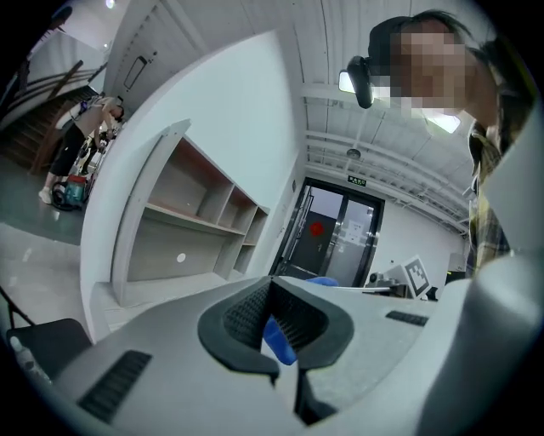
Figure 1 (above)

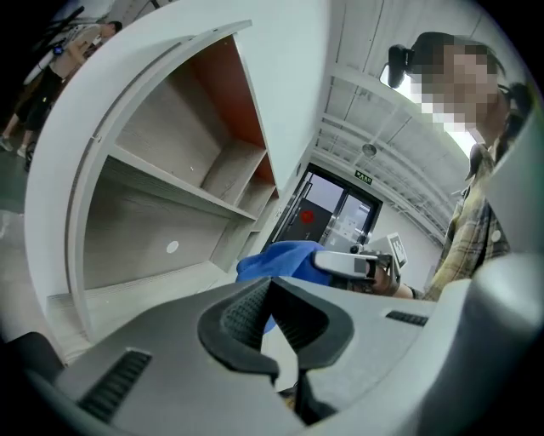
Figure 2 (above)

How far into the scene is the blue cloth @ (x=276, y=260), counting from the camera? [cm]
15.8
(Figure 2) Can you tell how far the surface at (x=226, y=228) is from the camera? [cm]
67.1
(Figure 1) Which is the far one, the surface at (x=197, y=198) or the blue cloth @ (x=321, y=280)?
surface at (x=197, y=198)
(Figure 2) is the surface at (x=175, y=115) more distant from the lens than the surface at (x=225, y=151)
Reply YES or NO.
NO
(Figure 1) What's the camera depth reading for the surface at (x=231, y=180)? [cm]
54.7
